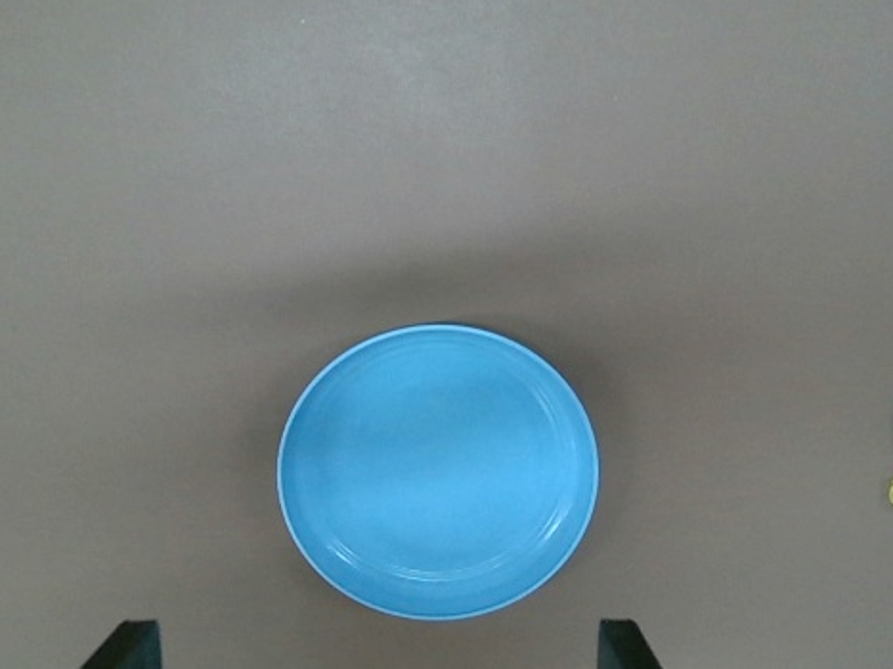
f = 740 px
Prompt: From the jaws, how far left or right is the blue plate at (436,453)?
Response: 1.5 cm right

Prompt: After a 10 cm push forward along its pointing axis, is the end effector still shy of the blue plate at (436,453)? Yes or no?
Response: yes

